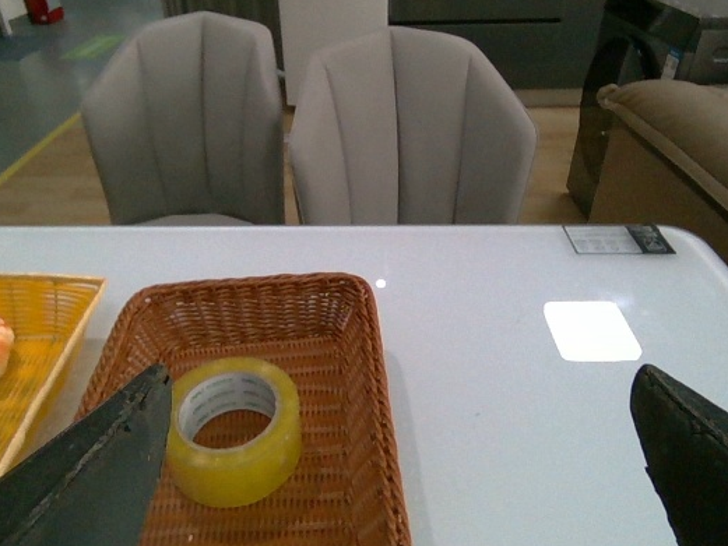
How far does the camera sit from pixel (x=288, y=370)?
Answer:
0.551 meters from the camera.
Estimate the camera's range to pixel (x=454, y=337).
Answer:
The depth is 0.612 meters.
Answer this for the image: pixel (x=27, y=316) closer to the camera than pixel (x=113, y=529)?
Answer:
Nope
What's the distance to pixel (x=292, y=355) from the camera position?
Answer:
I'd say 0.567 meters.
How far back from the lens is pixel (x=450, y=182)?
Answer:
That's 1.088 meters.
